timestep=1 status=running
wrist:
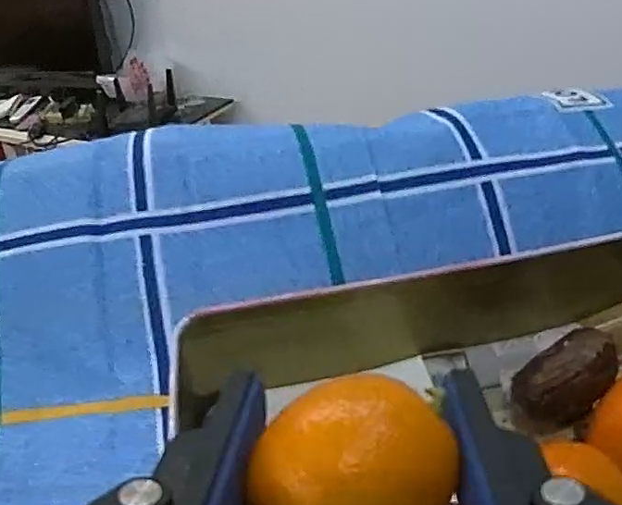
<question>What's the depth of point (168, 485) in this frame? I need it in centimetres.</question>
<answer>8.3 cm</answer>
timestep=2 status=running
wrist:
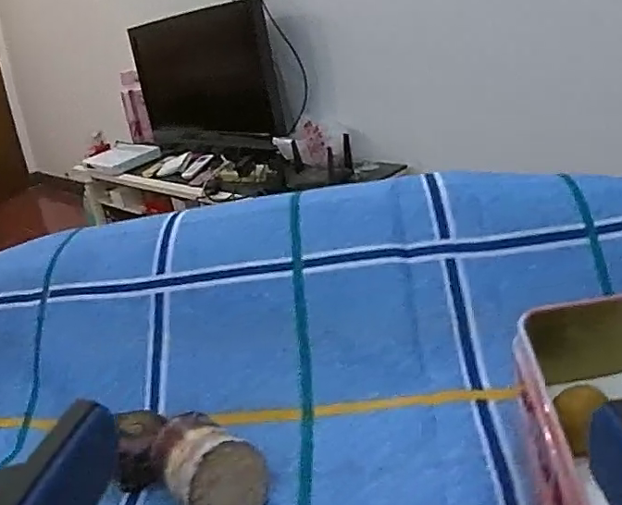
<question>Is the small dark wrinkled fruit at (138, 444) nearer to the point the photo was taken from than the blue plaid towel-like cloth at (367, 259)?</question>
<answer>yes</answer>
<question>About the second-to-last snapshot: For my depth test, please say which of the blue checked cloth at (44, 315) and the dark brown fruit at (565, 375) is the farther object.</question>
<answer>the blue checked cloth</answer>
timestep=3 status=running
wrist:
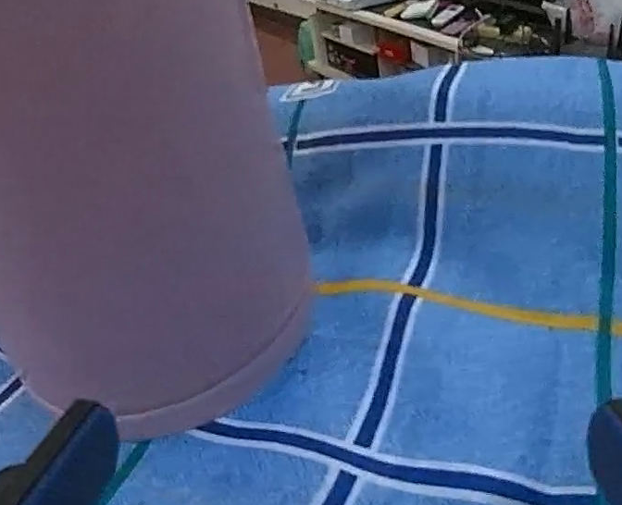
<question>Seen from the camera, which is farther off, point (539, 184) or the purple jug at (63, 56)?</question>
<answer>point (539, 184)</answer>
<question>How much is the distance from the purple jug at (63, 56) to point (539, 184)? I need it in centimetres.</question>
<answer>18.4 cm</answer>
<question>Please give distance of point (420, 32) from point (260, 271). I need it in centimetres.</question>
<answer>161.3 cm</answer>
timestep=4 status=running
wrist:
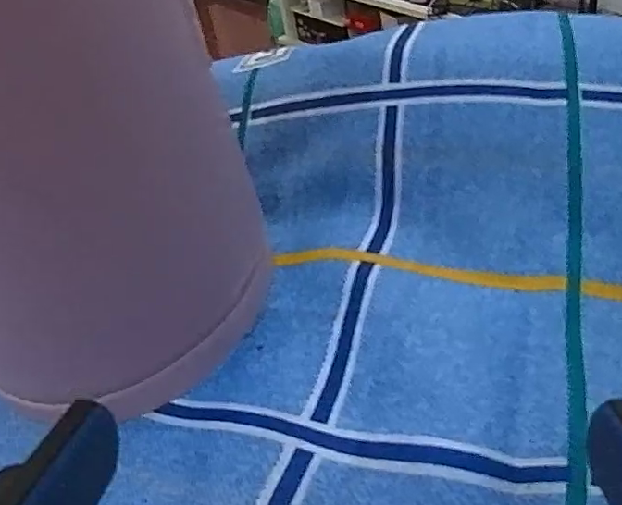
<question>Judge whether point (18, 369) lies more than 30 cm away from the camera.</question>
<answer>no</answer>
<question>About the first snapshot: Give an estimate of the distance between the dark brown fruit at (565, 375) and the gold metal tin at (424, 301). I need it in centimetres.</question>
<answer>5.7 cm</answer>
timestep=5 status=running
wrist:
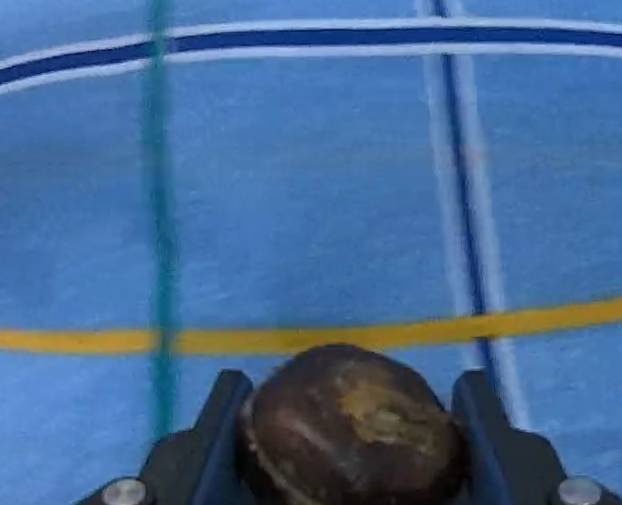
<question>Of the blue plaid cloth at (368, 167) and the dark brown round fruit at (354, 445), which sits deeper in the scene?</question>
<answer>the blue plaid cloth</answer>
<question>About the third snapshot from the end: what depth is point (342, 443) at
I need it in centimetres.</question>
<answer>17.4 cm</answer>
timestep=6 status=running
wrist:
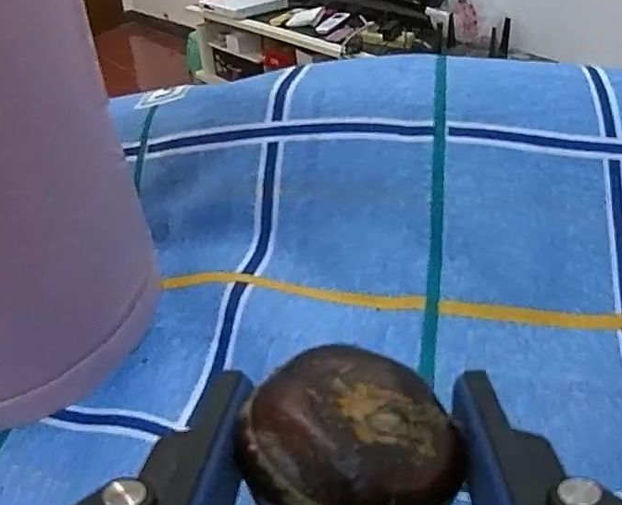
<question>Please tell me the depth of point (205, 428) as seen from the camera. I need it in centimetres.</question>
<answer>9.8 cm</answer>
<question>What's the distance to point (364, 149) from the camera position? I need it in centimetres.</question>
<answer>24.8 cm</answer>
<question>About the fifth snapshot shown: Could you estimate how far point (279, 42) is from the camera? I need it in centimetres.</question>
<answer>14.9 cm</answer>
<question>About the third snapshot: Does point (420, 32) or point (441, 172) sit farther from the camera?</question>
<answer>point (420, 32)</answer>
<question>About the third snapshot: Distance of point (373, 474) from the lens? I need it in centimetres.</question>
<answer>16.1 cm</answer>
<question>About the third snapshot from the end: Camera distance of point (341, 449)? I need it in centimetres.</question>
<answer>15.7 cm</answer>
